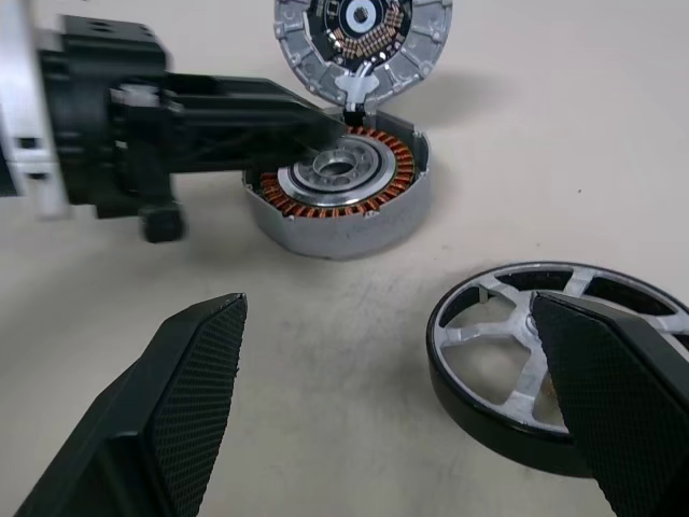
Does the spot at pixel (421, 404) lie farther from the camera than the spot at pixel (60, 150)?
Answer:
yes
How distant is the spot at pixel (124, 28) from the spot at pixel (421, 404) in metres? Number only.
Answer:
0.165
How far is the spot at pixel (60, 150) located from the spot at pixel (107, 245) in metres? Number only.
Answer:
0.113
What's the range from the camera to the spot at pixel (107, 245) in metres? Number only.
Answer:
0.227
From this vantage point, how far off is the spot at pixel (137, 326) in metres? Number only.
Answer:
0.189
Judging from the image, how far is the spot at pixel (167, 110) from the spot at pixel (137, 326) in metres? Number only.
Answer:
0.103
